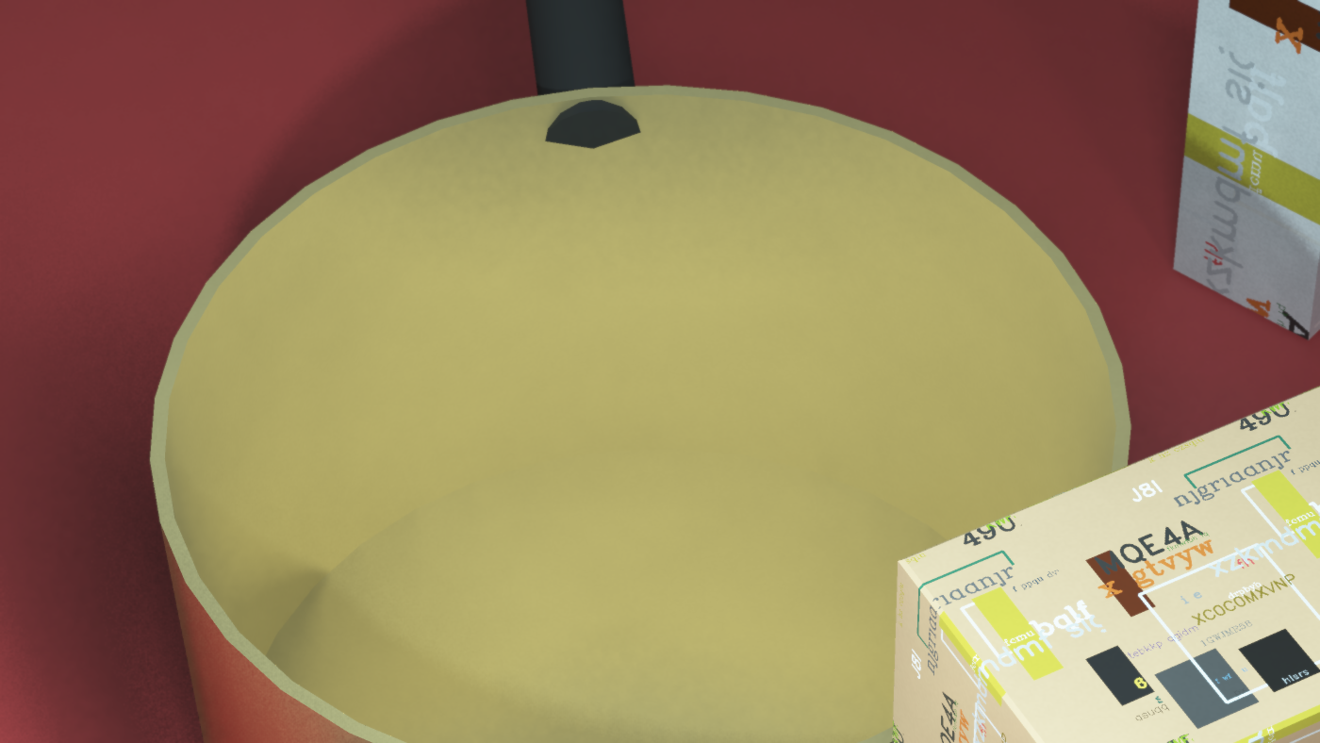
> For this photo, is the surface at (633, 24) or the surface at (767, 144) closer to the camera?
The surface at (767, 144).
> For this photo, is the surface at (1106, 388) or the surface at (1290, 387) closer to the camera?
The surface at (1106, 388).
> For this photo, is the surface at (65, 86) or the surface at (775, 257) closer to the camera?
The surface at (775, 257).
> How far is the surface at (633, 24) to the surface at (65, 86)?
About 0.151 metres.
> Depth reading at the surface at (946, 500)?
About 0.965 metres.
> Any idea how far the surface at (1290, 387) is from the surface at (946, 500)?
About 0.102 metres.
